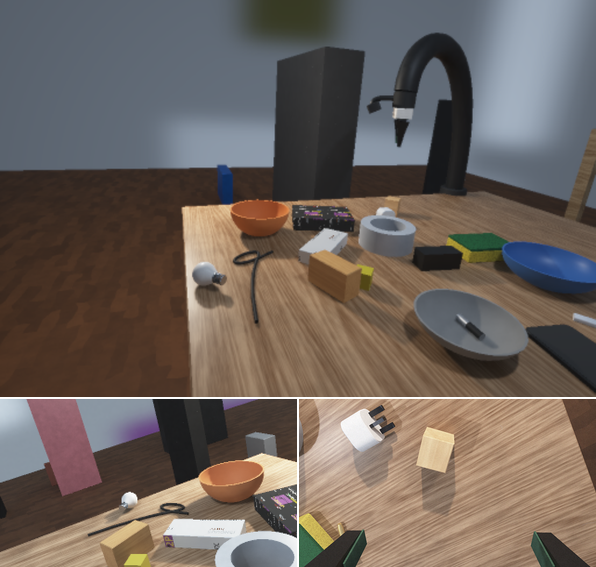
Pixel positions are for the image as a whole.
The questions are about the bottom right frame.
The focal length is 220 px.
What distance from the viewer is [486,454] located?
28.4 cm

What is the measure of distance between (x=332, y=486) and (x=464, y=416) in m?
0.209

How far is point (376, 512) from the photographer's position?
0.326 metres

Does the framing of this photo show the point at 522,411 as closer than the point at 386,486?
Yes

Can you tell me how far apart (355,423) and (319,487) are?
13.5cm

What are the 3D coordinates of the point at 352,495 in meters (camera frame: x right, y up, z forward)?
(-0.139, -0.018, 0.313)

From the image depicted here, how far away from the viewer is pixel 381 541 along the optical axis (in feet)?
1.152

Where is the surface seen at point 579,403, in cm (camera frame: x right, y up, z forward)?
(61.1, 36.5, 99.1)

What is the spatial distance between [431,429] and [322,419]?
5.35 inches

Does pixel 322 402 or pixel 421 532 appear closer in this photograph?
pixel 322 402

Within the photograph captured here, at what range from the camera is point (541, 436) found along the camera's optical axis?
273mm

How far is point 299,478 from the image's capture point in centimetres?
30.3

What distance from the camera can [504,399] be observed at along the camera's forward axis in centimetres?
25.4

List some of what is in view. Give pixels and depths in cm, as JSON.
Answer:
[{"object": "sponge", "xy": [311, 539], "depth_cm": 31.2}, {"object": "plug", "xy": [365, 429], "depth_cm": 23.4}, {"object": "block", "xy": [435, 450], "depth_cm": 23.6}]

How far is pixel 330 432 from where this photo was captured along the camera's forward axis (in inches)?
10.78

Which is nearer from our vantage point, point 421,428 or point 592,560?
point 421,428

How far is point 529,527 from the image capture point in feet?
1.099
